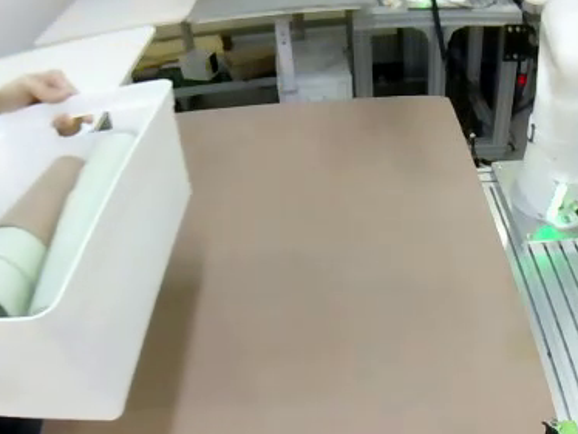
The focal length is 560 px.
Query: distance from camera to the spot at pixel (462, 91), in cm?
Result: 243.0 cm.
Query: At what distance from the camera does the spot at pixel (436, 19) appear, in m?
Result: 1.775 m.
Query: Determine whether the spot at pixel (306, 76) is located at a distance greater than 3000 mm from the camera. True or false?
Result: False.
